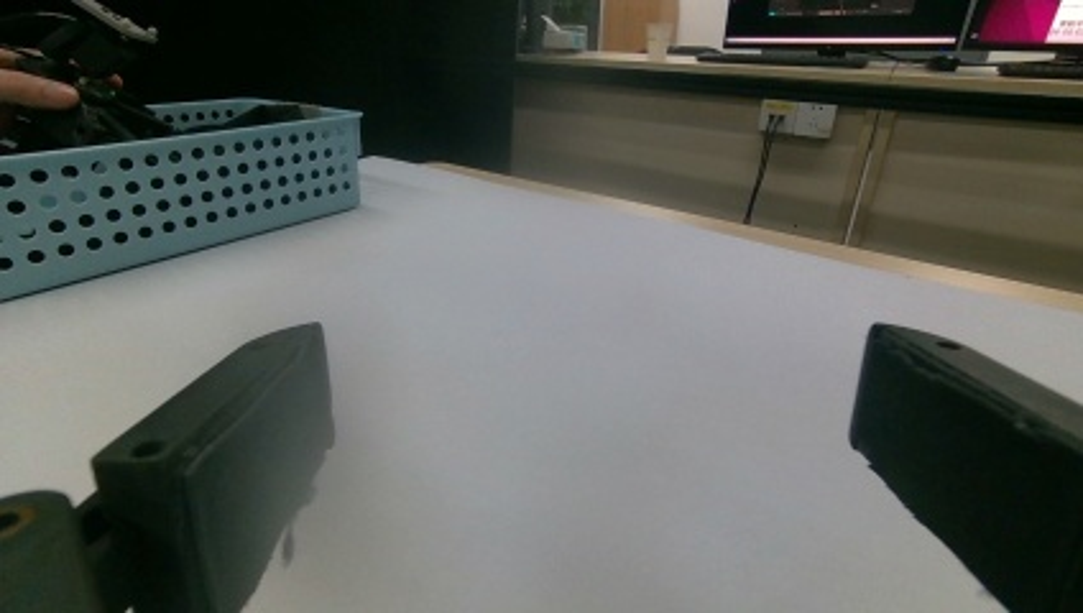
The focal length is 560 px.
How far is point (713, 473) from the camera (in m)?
0.216
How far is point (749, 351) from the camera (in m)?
0.297
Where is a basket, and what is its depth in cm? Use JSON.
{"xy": [164, 192], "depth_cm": 37.9}
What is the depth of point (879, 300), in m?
0.353
